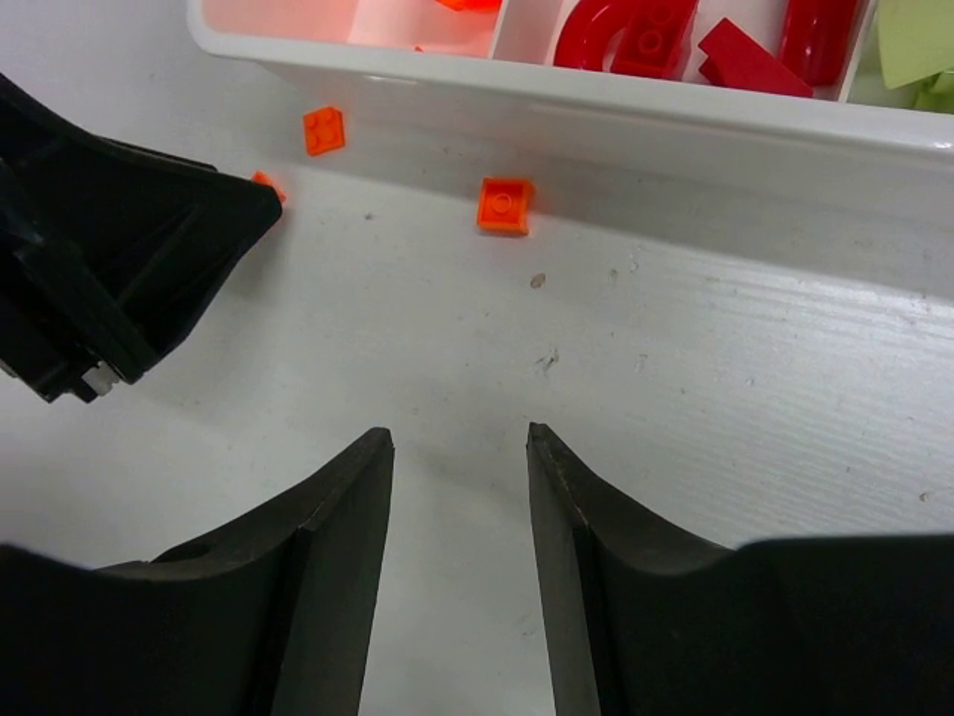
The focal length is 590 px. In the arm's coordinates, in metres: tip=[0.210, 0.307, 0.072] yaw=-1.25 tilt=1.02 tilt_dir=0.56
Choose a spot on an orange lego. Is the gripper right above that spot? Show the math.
Orange lego: pixel (504, 197)
Going straight down, the gripper lands at: (519, 433)
Offset right in the image ≈ 0.001 m
Offset up in the image ≈ 0.077 m
Image right, in the arm's axes = (cos(yaw), sin(yaw)) = (cos(-1.25), sin(-1.25)) = (0.315, -0.949)
Image up, in the arm's axes = (-sin(yaw), cos(yaw)) = (0.949, 0.315)
Move = offset right × image right + offset up × image up = 0.001 × (0.315, -0.949) + 0.077 × (0.949, 0.315) = (0.073, 0.023) m
Target = tip + move = (0.210, 0.307) + (0.073, 0.023) = (0.283, 0.330) m
Length of the move = √(0.073² + 0.023²) = 0.077 m
Lined up (within 0.02 m)? 0.077 ≥ 0.02, so no
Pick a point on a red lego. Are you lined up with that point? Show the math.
Red lego: pixel (653, 41)
Going straight down, the gripper lands at: (519, 433)
Offset right in the image ≈ 0.051 m
Offset up in the image ≈ 0.106 m
Image right, in the arm's axes = (cos(yaw), sin(yaw)) = (cos(-1.25), sin(-1.25)) = (0.315, -0.949)
Image up, in the arm's axes = (-sin(yaw), cos(yaw)) = (0.949, 0.315)
Move = offset right × image right + offset up × image up = 0.051 × (0.315, -0.949) + 0.106 × (0.949, 0.315) = (0.117, -0.015) m
Target = tip + move = (0.210, 0.307) + (0.117, -0.015) = (0.327, 0.292) m
Length of the move = √(0.117² + (-0.015)²) = 0.118 m
Lined up (within 0.02 m)? 0.118 ≥ 0.02, so no
